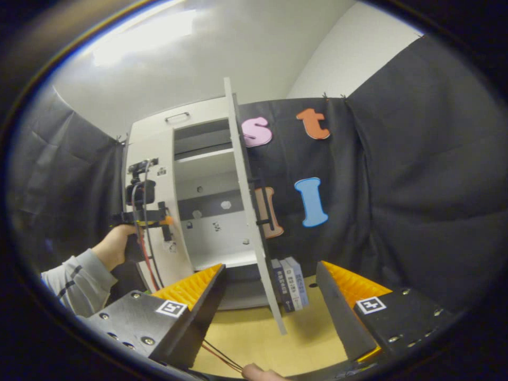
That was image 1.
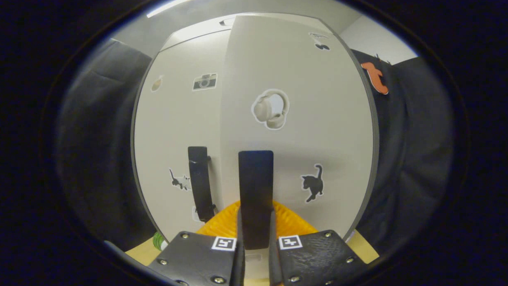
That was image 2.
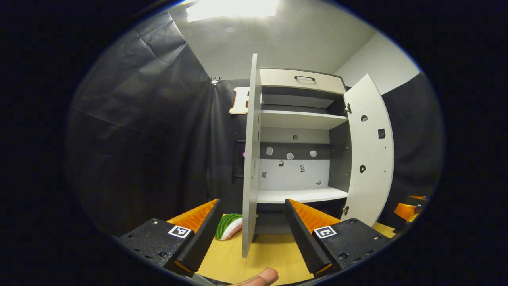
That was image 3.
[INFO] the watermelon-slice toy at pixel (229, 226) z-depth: 21.8 inches
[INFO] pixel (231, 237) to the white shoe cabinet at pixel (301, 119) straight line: 33.0 inches
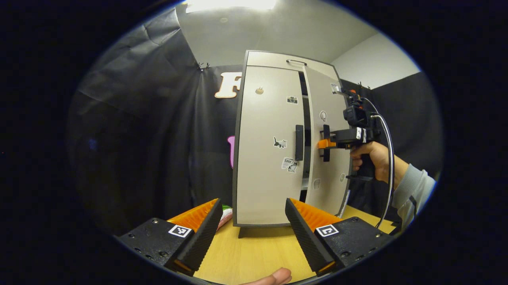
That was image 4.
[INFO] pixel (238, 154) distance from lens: 17.5 inches
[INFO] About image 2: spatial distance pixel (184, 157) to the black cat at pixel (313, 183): 7.4 inches
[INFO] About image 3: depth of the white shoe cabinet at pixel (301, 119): 24.1 inches
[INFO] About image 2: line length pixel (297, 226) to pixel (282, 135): 4.6 inches
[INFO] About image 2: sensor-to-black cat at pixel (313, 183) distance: 6.1 inches
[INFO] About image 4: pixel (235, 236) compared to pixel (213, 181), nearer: Pixel (235, 236)
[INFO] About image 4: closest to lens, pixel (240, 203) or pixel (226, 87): Pixel (240, 203)
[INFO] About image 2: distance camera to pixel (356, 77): 5.7 inches
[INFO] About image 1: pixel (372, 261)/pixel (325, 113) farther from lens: Pixel (325, 113)
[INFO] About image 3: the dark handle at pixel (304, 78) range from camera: 21.5 inches
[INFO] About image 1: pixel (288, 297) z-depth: 22.7 inches
